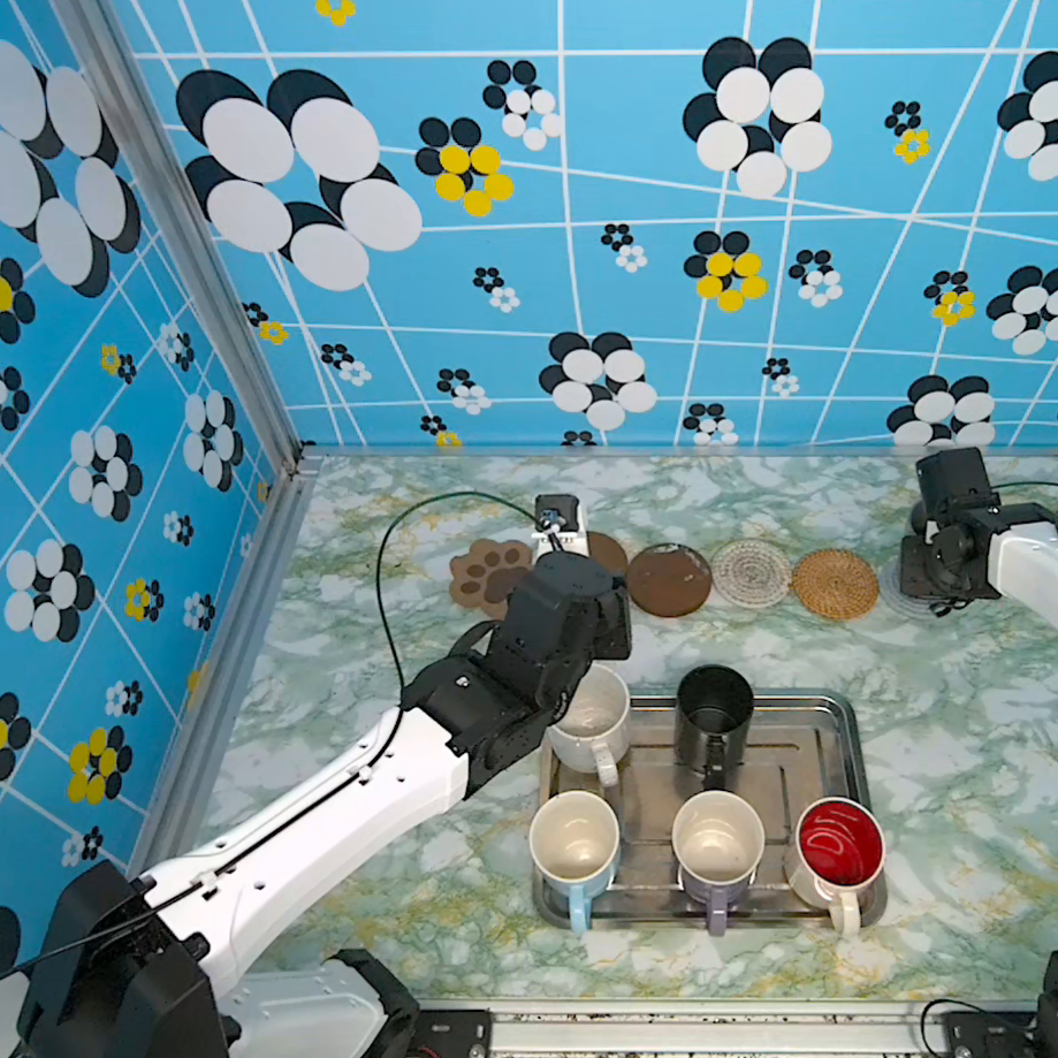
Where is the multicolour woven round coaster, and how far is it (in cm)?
(748, 575), 108.5 cm
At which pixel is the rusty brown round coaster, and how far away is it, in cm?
(669, 578), 108.9 cm
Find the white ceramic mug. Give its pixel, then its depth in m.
(599, 718), 0.950 m
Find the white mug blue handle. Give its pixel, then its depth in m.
(575, 838), 0.861 m
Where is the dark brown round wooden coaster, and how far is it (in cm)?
(606, 553), 111.2 cm
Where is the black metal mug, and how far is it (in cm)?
(715, 703), 91.8 cm
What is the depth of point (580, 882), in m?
0.760
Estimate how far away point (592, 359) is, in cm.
115.7
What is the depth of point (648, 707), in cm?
97.2
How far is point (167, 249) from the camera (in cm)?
97.1
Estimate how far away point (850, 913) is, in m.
0.776
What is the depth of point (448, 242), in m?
1.018
